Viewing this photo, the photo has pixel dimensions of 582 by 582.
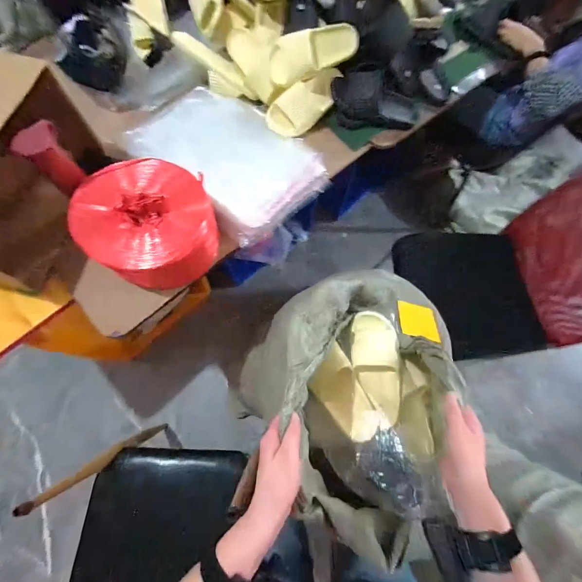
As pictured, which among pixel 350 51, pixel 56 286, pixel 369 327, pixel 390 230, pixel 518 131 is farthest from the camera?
pixel 390 230

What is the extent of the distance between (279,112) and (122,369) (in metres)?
1.115

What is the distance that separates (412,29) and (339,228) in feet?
2.701

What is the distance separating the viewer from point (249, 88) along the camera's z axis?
0.872 metres

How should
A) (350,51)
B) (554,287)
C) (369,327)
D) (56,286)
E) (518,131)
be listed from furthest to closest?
(518,131)
(554,287)
(350,51)
(56,286)
(369,327)

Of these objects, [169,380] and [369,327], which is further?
[169,380]

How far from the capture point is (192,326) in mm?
1350

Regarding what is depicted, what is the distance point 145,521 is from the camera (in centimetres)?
78.7

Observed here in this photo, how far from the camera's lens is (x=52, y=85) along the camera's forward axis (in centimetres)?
60.9

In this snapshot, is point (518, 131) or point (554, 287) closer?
point (554, 287)

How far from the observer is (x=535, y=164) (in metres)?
1.737

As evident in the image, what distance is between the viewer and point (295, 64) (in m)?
0.782

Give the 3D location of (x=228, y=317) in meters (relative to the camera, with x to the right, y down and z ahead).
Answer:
(-0.298, 0.128, 1.442)

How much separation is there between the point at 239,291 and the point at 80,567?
3.338ft

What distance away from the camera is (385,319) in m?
0.648

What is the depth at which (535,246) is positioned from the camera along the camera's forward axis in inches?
43.45

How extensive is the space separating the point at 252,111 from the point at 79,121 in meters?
0.422

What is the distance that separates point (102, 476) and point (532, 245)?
1597 mm

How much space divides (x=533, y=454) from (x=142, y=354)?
5.795ft

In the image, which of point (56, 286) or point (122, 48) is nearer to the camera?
point (56, 286)

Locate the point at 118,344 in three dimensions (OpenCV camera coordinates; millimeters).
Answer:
(-690, 215, 1199)

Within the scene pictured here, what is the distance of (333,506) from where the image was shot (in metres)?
0.526

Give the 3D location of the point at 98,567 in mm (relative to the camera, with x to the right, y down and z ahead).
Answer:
(-486, 696, 756)
